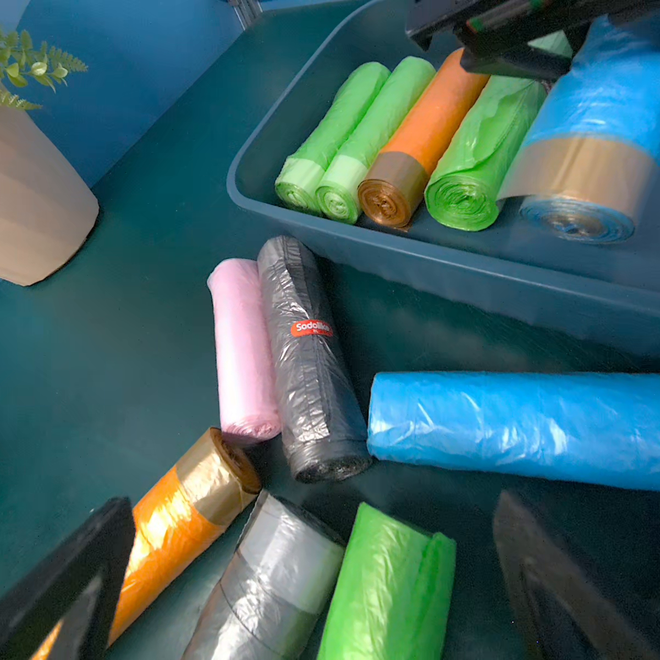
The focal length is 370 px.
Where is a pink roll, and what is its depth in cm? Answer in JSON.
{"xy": [249, 413], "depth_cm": 22.5}
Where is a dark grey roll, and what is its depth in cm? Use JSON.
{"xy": [325, 432], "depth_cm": 18.7}
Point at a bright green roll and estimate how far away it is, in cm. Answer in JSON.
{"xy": [406, 83], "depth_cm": 31.2}
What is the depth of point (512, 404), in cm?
16.2
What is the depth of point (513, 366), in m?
0.208
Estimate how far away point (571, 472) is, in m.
0.152
